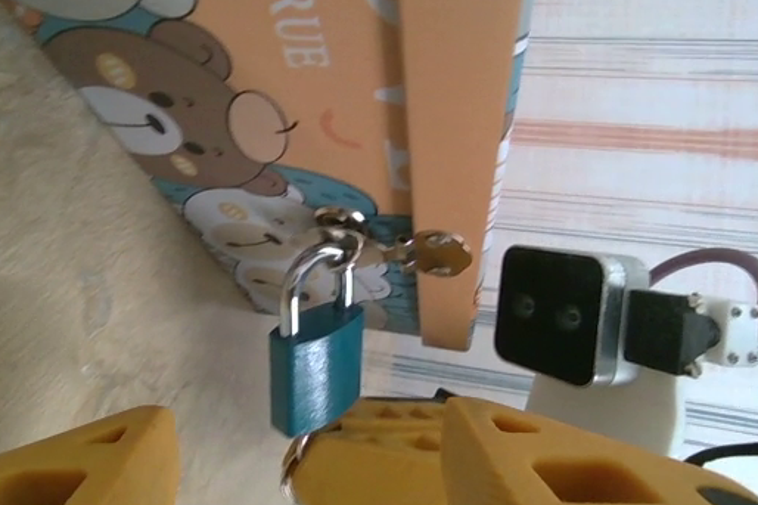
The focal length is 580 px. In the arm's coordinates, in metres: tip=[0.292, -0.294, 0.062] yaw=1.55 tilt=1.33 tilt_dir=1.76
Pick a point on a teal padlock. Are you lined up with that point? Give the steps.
Teal padlock: pixel (316, 375)
Where the gripper would land if lowered vertically: (55, 392)
Offset right in the image: about 0.027 m
Offset up in the image: about -0.005 m (measured in the arm's xy plane; from this camera angle, the point appears above the landing spot)
Image right, in the arm's axes = (cos(yaw), sin(yaw)) = (cos(1.55), sin(1.55)) = (0.021, 1.000)
Image up, in the arm's axes = (-sin(yaw), cos(yaw)) = (-1.000, 0.021)
Move = offset right * image right + offset up * image up = 0.027 * (0.021, 1.000) + (-0.005) * (-1.000, 0.021) = (0.006, 0.027) m
Target = tip + move = (0.292, -0.294) + (0.006, 0.027) = (0.298, -0.267) m
Distance to move = sqrt(0.006^2 + 0.027^2) = 0.028 m
Lined up (within 0.02 m)? 0.028 >= 0.02, so no
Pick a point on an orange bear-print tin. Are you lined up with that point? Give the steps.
Orange bear-print tin: pixel (277, 43)
Where the gripper would land if lowered vertically: (55, 392)
Offset right in the image: about 0.007 m
Offset up in the image: about 0.060 m
Image right, in the arm's axes = (cos(yaw), sin(yaw)) = (cos(1.55), sin(1.55)) = (0.021, 1.000)
Image up, in the arm's axes = (-sin(yaw), cos(yaw)) = (-1.000, 0.021)
Move = offset right * image right + offset up * image up = 0.007 * (0.021, 1.000) + 0.060 * (-1.000, 0.021) = (-0.060, 0.008) m
Target = tip + move = (0.292, -0.294) + (-0.060, 0.008) = (0.232, -0.286) m
Distance to move = sqrt((-0.060)^2 + 0.008^2) = 0.061 m
Lined up (within 0.02 m)? 0.061 >= 0.02, so no
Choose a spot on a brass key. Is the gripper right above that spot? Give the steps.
Brass key: pixel (438, 253)
Where the gripper would land if lowered vertically: (55, 392)
Offset right in the image: about 0.046 m
Offset up in the image: about 0.018 m
Image right, in the arm's axes = (cos(yaw), sin(yaw)) = (cos(1.55), sin(1.55)) = (0.021, 1.000)
Image up, in the arm's axes = (-sin(yaw), cos(yaw)) = (-1.000, 0.021)
Move = offset right * image right + offset up * image up = 0.046 * (0.021, 1.000) + 0.018 * (-1.000, 0.021) = (-0.017, 0.046) m
Target = tip + move = (0.292, -0.294) + (-0.017, 0.046) = (0.275, -0.248) m
Distance to move = sqrt((-0.017)^2 + 0.046^2) = 0.049 m
Lined up (within 0.02 m)? 0.049 >= 0.02, so no
